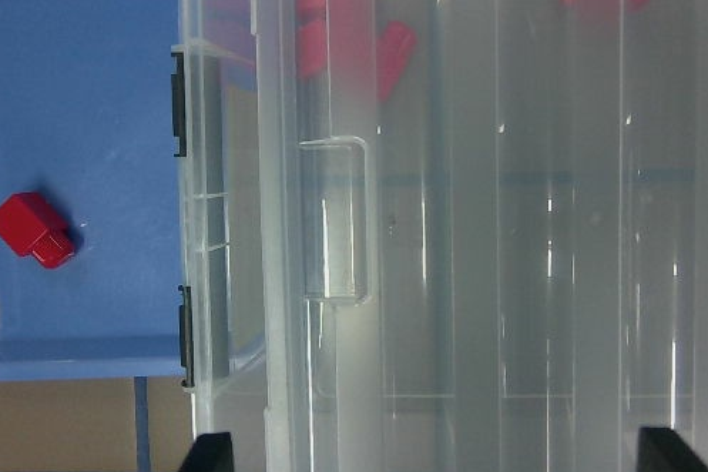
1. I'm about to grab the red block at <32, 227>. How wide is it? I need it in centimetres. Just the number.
6.0
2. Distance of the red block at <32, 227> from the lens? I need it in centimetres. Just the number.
47.9
